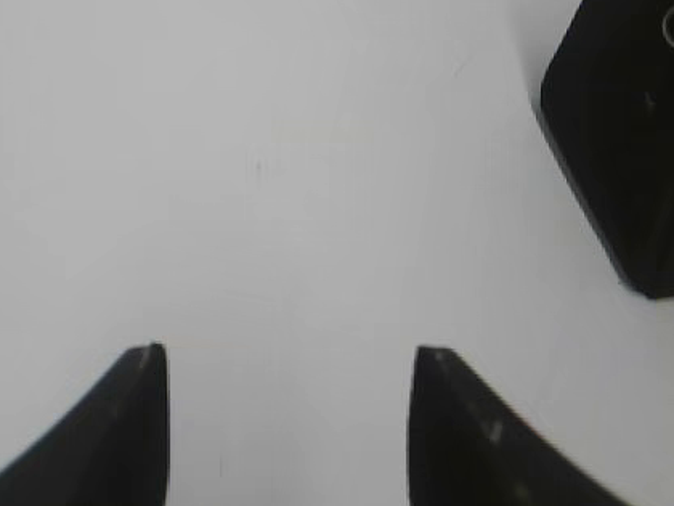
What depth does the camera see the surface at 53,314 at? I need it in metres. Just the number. 0.387
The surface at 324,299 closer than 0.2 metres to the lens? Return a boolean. false
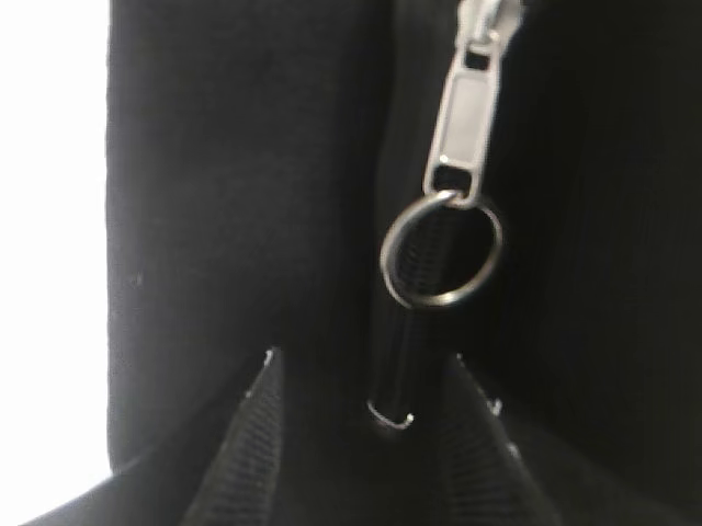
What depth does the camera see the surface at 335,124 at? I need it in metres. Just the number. 0.127
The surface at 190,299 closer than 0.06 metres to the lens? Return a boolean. false
